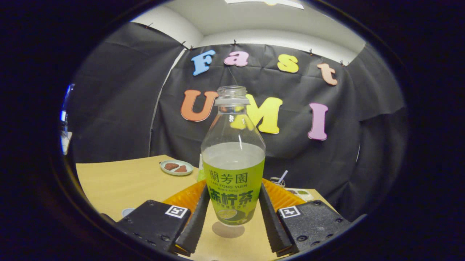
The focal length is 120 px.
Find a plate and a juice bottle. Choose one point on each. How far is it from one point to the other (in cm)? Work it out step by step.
Plate: pixel (180, 162), depth: about 70.5 cm
Juice bottle: pixel (233, 144), depth: about 9.2 cm
Difference across the image: about 43.7 cm
Depth difference = 70.5 - 9.2 = 61.3 cm
Total distance = sqrt(difference across the image^2 + depth difference^2) = sqrt(43.7^2 + 61.3^2) = 75.3 cm
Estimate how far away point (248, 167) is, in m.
0.090
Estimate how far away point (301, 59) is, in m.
0.715
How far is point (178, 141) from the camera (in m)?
0.846
